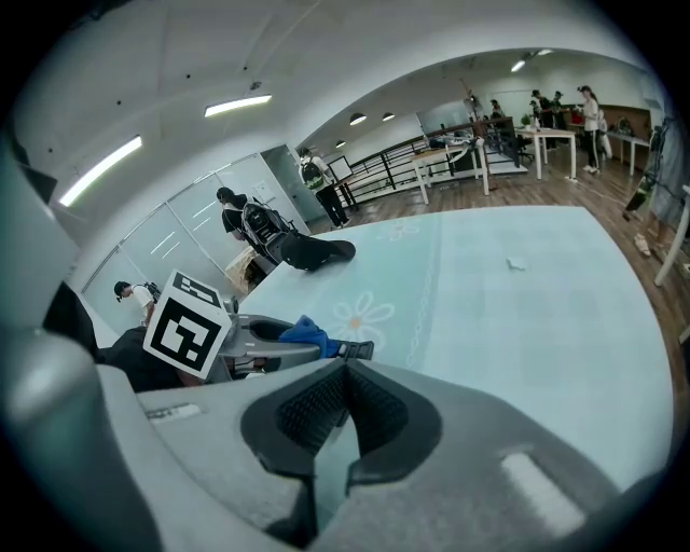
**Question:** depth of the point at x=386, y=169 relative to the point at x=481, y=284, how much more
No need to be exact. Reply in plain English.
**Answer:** by 2.9 m

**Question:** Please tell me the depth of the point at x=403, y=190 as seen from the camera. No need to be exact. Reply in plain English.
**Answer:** Roughly 3.2 m from the viewpoint.

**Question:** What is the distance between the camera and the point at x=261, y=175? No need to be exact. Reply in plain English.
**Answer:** About 3.0 m.

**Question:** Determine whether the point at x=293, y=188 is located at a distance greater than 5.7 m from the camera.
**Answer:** no

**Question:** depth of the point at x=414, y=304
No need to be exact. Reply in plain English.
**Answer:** Its depth is about 0.3 m.

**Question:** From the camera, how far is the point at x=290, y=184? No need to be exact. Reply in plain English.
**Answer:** Close to 4.0 m.

